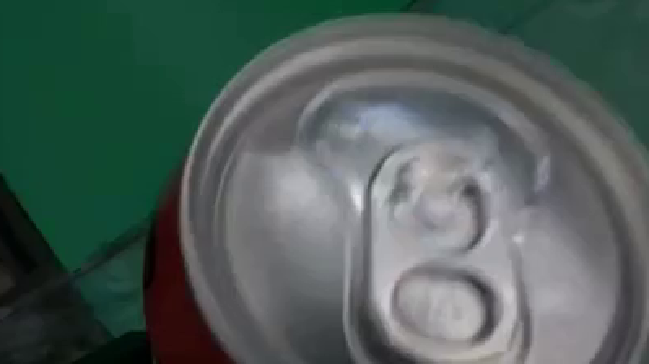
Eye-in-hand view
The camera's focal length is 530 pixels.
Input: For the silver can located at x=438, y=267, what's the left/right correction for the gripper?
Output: Right 0.5 inches.
